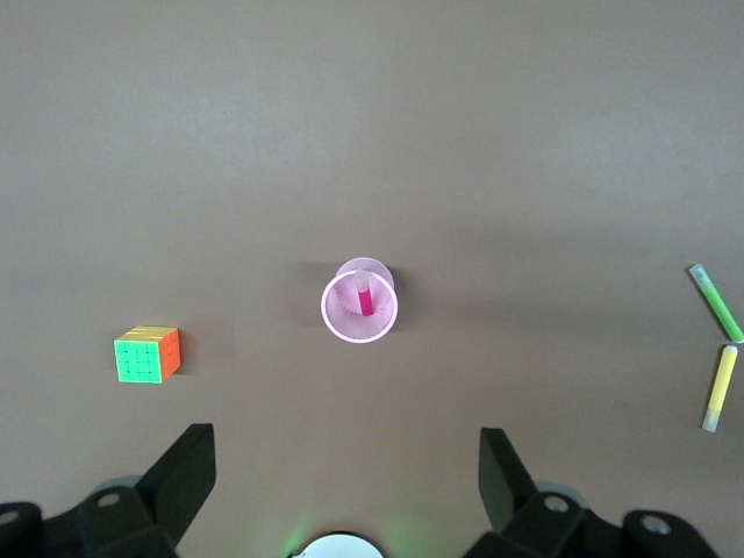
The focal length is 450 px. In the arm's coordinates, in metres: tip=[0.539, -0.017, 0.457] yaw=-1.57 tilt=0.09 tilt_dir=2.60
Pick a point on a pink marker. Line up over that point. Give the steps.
Pink marker: at (363, 276)
Where the gripper would land: (383, 276)
Gap right in the image ≈ -0.022 m
Gap up in the image ≈ 0.010 m
Image right, in the arm's axes = (cos(yaw), sin(yaw)) = (cos(-1.57), sin(-1.57)) = (0.001, -1.000)
Image up, in the arm's axes = (-sin(yaw), cos(yaw)) = (1.000, 0.001)
Move = gap right · image right + gap up · image up = -0.022 · (0.001, -1.000) + 0.010 · (1.000, 0.001) = (0.010, 0.022) m
Goal = tip + move = (0.539, -0.017) + (0.010, 0.022) = (0.549, 0.005) m
Distance to move = √(0.010² + 0.022²) = 0.024 m
Already lined up (within 0.02 m)? 0.024 ≥ 0.02, so no
